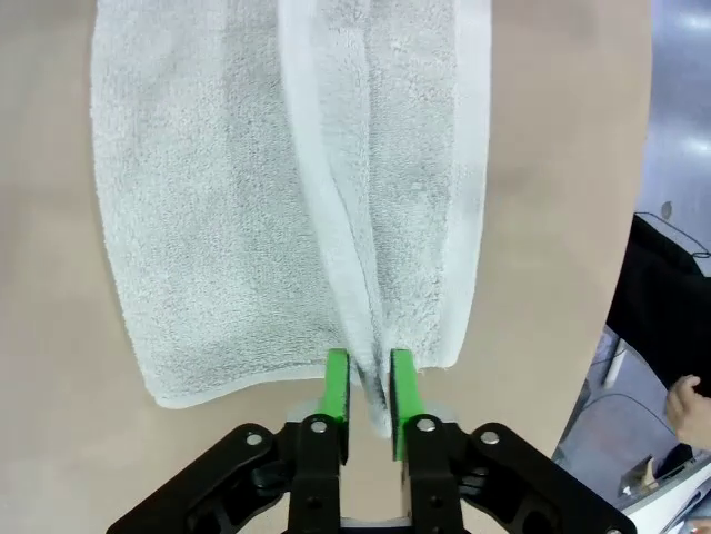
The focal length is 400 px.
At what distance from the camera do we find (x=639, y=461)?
6.868 ft

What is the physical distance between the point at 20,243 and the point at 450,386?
25.3 centimetres

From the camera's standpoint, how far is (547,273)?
215 mm

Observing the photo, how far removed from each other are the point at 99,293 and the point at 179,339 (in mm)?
47

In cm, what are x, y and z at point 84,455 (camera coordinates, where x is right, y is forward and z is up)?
(-17.9, 20.3, -11.8)

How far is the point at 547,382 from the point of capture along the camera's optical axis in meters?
0.25

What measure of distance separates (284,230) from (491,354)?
0.14 m

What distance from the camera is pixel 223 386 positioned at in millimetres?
201

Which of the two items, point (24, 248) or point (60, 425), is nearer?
point (24, 248)

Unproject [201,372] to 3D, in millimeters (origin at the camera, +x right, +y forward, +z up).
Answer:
(-81, 195, -50)

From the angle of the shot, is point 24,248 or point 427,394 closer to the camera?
point 24,248

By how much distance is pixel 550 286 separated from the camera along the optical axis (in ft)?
0.72

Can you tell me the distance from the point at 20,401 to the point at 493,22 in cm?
34.2

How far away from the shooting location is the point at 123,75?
0.449 feet

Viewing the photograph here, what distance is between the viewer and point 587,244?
21.4 cm

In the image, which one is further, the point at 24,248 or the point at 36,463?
the point at 36,463

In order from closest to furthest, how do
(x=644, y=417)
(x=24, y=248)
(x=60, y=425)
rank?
(x=24, y=248) → (x=60, y=425) → (x=644, y=417)

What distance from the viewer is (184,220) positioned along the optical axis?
166mm

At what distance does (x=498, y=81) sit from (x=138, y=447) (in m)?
0.28

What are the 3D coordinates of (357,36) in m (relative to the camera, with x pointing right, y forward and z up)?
(0.000, 0.150, 0.101)

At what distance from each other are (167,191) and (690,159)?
1947 mm

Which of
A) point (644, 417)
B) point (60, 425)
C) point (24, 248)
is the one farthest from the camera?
point (644, 417)

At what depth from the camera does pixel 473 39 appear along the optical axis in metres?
0.16
